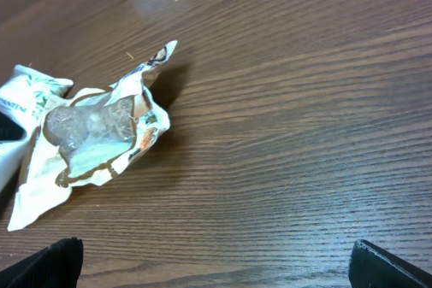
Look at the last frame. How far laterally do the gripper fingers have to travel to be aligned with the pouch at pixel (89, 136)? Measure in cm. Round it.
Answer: left 11
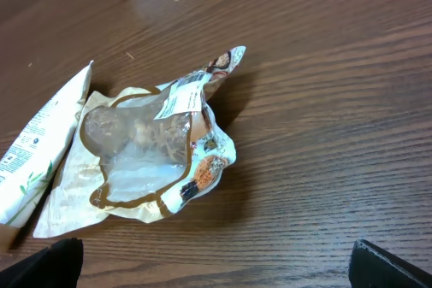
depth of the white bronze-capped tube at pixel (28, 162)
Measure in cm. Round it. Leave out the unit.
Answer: 27
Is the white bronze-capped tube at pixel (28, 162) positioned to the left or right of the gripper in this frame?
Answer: left
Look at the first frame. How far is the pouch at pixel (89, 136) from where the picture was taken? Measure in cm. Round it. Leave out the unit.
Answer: 24
